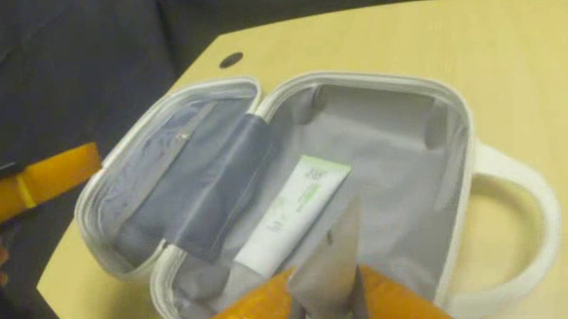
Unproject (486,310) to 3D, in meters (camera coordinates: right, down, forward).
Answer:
(0.134, 0.127, 0.166)

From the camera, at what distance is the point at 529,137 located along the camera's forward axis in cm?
24.7

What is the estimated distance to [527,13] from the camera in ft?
1.128

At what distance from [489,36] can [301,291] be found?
1.509ft

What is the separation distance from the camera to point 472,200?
0.242 metres

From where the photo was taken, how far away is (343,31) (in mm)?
533

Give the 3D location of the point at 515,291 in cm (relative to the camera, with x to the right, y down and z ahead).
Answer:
(14.1, 10.3, 14.6)

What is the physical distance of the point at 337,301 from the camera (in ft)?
0.402

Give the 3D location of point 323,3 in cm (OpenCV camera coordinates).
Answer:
(9.0, -44.1, 70.4)

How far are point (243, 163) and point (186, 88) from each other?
0.679 ft

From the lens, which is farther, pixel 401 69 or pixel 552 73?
pixel 401 69

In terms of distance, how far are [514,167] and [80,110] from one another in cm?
88.6

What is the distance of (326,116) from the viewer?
365mm

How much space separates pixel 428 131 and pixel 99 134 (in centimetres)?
80.9

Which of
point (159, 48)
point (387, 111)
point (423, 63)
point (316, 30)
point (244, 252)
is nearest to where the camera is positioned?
point (244, 252)

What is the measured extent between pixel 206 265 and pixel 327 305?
16.0 cm

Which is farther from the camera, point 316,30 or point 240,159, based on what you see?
point 316,30

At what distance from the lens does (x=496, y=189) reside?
0.236m

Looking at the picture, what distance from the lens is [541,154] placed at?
230mm

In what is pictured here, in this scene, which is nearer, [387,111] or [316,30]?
[387,111]

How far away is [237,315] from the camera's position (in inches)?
4.06

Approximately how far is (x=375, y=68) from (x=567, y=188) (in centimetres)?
31.5

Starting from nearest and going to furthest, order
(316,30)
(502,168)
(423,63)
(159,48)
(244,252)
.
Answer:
(502,168), (244,252), (423,63), (316,30), (159,48)
